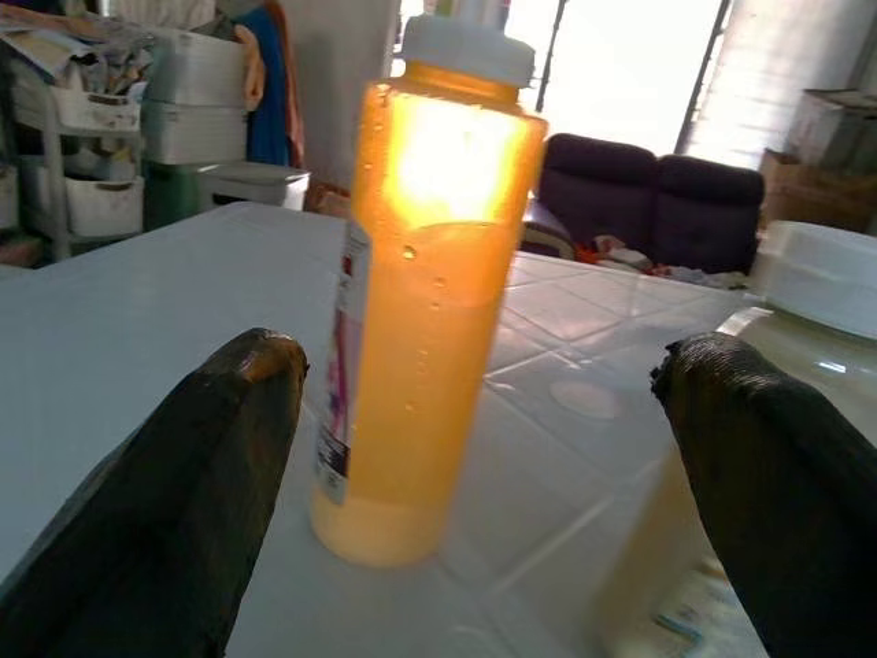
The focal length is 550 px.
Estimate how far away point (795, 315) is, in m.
0.13
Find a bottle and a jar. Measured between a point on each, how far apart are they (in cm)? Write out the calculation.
Bottle: at (424, 300), depth ≈ 16.2 cm
Jar: at (822, 276), depth ≈ 12.4 cm
Offset across the image ≈ 9.1 cm
Depth offset = 16.2 - 12.4 = 3.8 cm
Straight-line distance = √(offset across the image² + depth offset²) = √(9.1² + 3.8²) = 9.9 cm
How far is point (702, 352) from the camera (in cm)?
9.2
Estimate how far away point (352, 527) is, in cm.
18.6
